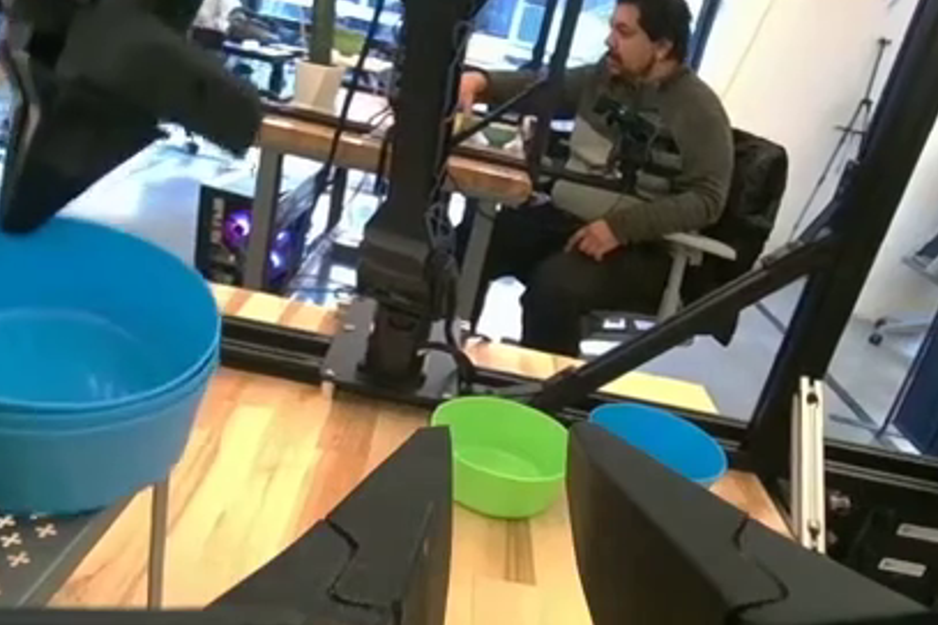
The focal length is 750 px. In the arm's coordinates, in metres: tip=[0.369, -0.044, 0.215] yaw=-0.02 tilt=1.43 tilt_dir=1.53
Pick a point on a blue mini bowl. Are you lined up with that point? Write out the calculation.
Blue mini bowl: at (40, 464)
Where the gripper would land if lowered vertically: below the image
Error right in the image ≈ -0.138 m
Error up in the image ≈ 0.117 m
Image right, in the arm's axes = (cos(yaw), sin(yaw)) = (cos(-0.02), sin(-0.02)) = (1.000, -0.020)
Image up, in the arm's axes = (-sin(yaw), cos(yaw)) = (0.020, 1.000)
Move = error right × image right + error up × image up = -0.138 × (1.000, -0.020) + 0.117 × (0.020, 1.000) = (-0.136, 0.120) m
Goal = tip + move = (0.369, -0.044) + (-0.136, 0.120) = (0.233, 0.076) m
Length of the move = √((-0.136)² + 0.120²) = 0.181 m
Lined up (within 0.02 m)? 0.181 ≥ 0.02, so no
